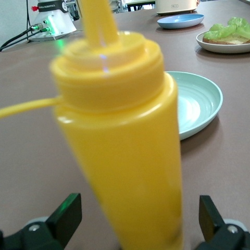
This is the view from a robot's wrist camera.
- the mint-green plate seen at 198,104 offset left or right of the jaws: 7.7 centimeters right
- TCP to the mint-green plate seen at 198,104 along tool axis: 14.9 centimeters
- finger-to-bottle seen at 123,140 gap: 11.5 centimeters
